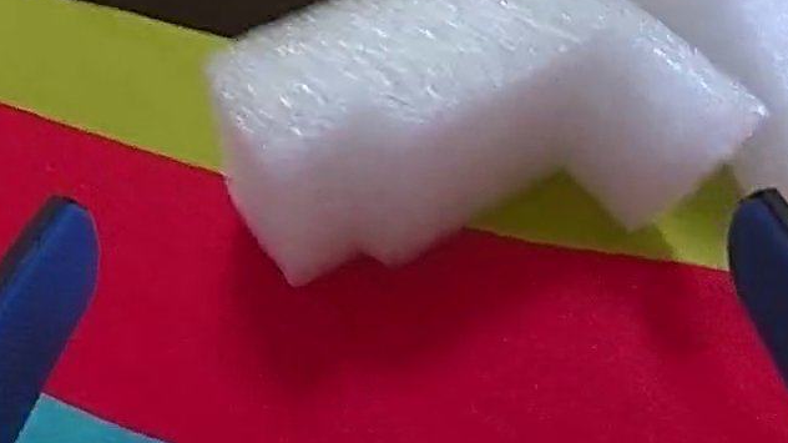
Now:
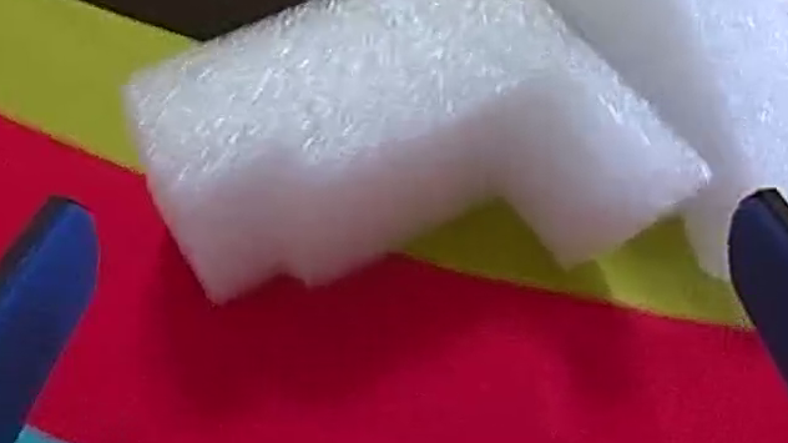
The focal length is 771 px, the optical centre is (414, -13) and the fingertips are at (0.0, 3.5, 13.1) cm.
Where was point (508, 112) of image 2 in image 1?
[573, 71]
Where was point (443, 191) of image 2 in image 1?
[512, 156]
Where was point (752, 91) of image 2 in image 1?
out of view
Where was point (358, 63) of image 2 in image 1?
[430, 30]
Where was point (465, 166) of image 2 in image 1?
[534, 128]
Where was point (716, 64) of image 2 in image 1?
[756, 24]
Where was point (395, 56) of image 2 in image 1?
[464, 23]
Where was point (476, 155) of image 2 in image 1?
[544, 116]
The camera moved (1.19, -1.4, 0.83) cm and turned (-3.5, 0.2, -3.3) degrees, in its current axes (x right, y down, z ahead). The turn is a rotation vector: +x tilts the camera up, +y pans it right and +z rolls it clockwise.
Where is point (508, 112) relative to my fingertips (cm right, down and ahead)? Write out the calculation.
Match in image 1: (573, 71)
Lens distortion: small
With the camera's turn undone = (573, 71) rotated by (3.5, -0.2, 3.3) degrees = (566, 32)
Disparity in y = 32 - 112 = -80 px
Pixels from centre = 32 - (-13) = 45 px
Depth = (focal length × move down - pixels from centre × move ahead) / disparity = (771 × (-1.4) - 45 × 0.83) / (-80) = (-1079.4 - 37.35) / (-80) = -1116.75 / (-80) = 14.0 cm
Right of the camera = (x - centre x) × depth / focal length = (508 - 414) × 14.0 / 771 = 1.7 cm
Down from the camera = (y - centre y) × depth / focal length = (112 - (-13)) × 14.0 / 771 = 2.3 cm
Offset = (right, down, depth) - fingertips = (1.7, 2.3, 14.0) - (0.0, 3.5, 13.1) = (1.7, -1.2, 0.9) cm
Would closing now pinch that exact spot? maybe
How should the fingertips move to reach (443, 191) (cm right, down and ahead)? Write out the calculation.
Match in image 1: (512, 156)
Lens distortion: small
With the camera's turn undone = (512, 156) rotated by (3.5, -0.2, 3.3) degrees = (500, 112)
Disparity in y = 112 - 191 = -79 px
Pixels from centre = 112 - (-13) = 125 px
Depth = (focal length × move down - pixels from centre × move ahead) / disparity = (771 × (-1.4) - 125 × 0.83) / (-79) = (-1079.4 - 103.75) / (-79) = -1183.15 / (-79) = 15.0 cm
Right of the camera = (x - centre x) × depth / focal length = (443 - 414) × 15.0 / 771 = 0.6 cm
Down from the camera = (y - centre y) × depth / focal length = (191 - (-13)) × 15.0 / 771 = 4.0 cm
Offset = (right, down, depth) - fingertips = (0.6, 4.0, 15.0) - (0.0, 3.5, 13.1) = (0.6, 0.5, 1.9) cm
Would closing now pinch that exact spot? no
